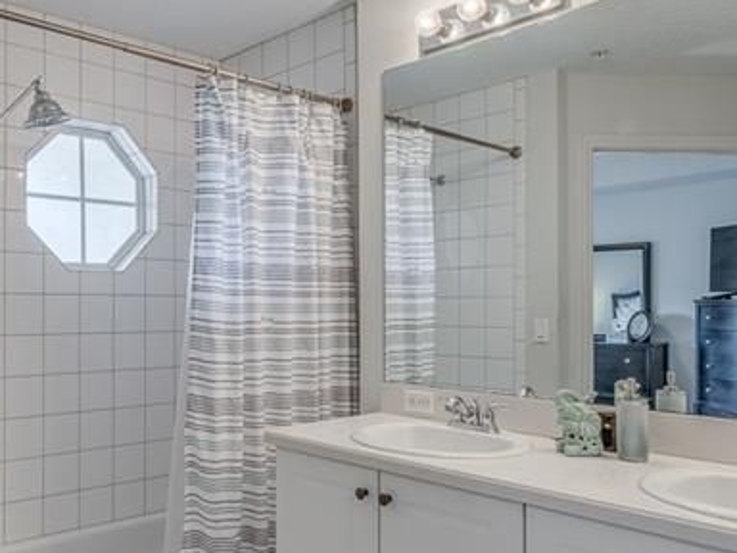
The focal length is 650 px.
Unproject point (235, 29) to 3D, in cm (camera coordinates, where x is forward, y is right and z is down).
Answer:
(275, -58, -105)

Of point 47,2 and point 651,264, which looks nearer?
point 651,264

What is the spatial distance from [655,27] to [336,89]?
112cm

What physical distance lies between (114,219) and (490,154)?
1.62 m

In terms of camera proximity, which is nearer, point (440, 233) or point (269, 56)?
point (440, 233)

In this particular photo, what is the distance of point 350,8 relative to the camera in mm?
2606

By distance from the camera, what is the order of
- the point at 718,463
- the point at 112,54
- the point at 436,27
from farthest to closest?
the point at 112,54, the point at 436,27, the point at 718,463

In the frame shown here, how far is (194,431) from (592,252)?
1316mm

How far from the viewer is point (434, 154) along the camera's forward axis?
93.0 inches

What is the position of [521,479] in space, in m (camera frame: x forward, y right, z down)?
(1.55, 0.32, 0.45)

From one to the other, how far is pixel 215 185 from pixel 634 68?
1.24 meters

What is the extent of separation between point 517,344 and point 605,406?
31 cm

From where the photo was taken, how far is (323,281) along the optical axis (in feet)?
8.00

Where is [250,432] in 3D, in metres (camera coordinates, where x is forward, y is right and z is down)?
(2.23, -0.42, 0.55)

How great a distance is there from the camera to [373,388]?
2.42m

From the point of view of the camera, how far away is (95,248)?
106 inches

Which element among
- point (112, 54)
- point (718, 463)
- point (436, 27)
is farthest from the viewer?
point (112, 54)

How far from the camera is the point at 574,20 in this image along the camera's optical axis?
2048 mm

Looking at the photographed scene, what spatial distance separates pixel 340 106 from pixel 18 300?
4.86 ft

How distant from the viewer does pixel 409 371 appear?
2.37 m

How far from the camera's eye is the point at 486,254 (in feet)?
7.38

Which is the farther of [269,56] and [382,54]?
[269,56]

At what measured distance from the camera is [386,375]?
94.5 inches
